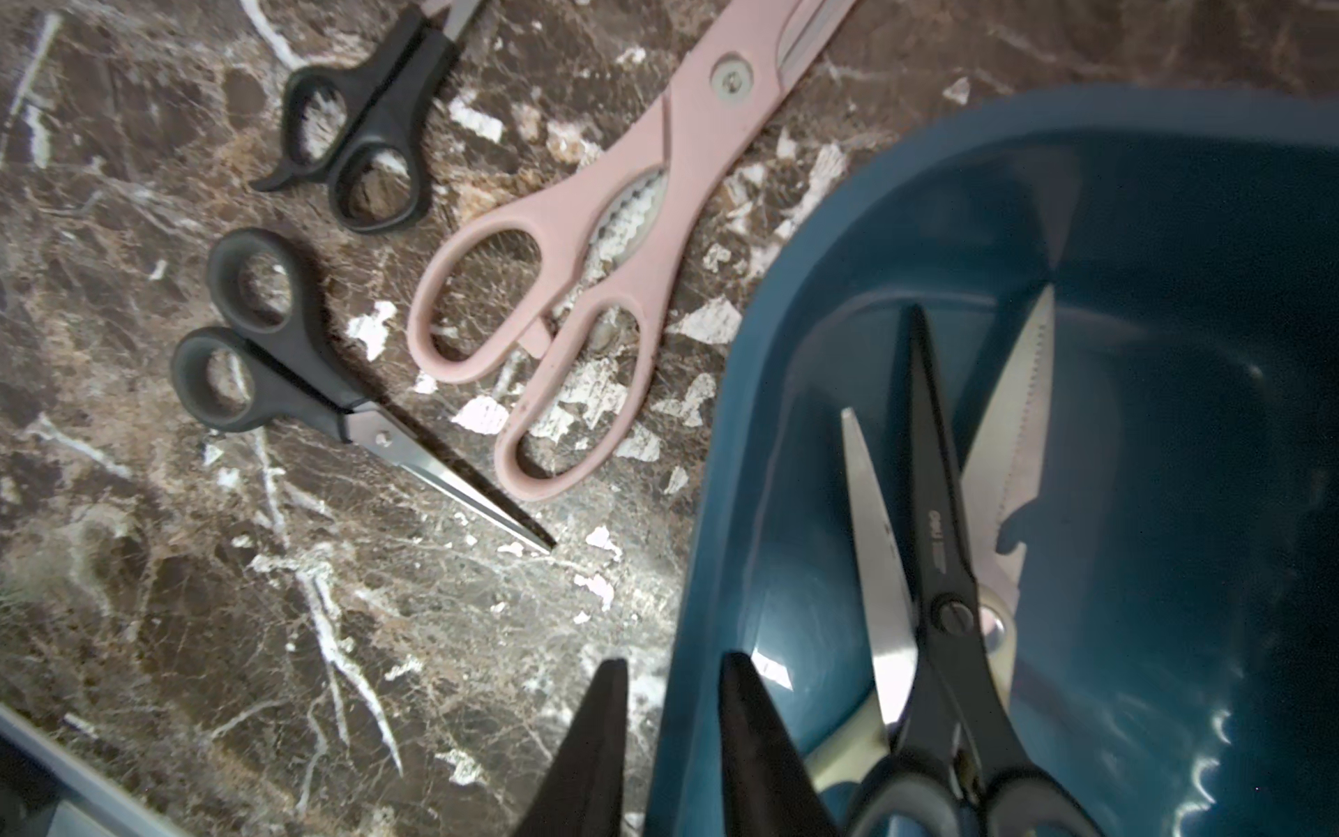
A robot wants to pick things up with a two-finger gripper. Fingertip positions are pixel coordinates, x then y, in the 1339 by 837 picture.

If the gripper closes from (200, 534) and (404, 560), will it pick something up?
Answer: No

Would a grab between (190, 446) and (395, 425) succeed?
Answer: No

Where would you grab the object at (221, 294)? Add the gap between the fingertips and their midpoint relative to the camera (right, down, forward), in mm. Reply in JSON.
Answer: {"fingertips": [[199, 430], [333, 254]], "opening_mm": 77, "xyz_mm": [-133, -23, 156]}

